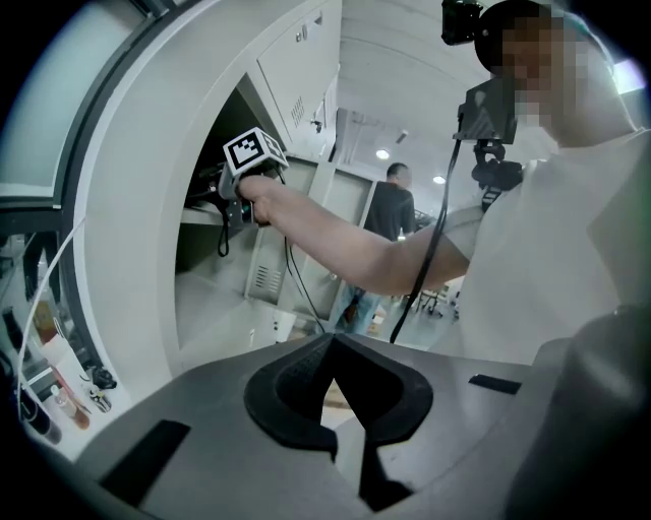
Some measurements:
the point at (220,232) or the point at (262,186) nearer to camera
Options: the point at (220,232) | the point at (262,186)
the point at (262,186)
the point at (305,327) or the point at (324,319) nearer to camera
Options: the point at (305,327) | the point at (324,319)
the point at (324,319)
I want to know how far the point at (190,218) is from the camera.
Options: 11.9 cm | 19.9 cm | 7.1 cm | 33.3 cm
19.9 cm
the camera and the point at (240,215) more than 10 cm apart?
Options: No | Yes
Yes
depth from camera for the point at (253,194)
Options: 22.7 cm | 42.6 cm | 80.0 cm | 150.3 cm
22.7 cm
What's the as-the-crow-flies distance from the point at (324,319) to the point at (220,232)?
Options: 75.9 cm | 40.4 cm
40.4 cm
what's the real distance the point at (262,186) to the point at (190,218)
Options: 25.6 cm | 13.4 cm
13.4 cm
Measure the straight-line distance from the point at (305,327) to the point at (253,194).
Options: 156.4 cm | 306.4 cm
156.4 cm
